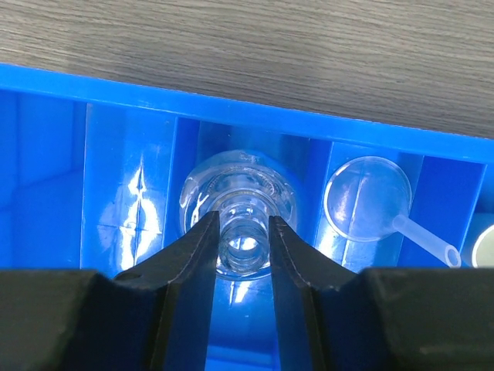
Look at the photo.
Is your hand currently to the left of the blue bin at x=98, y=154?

No.

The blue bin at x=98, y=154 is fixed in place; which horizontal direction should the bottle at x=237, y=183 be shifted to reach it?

Left.

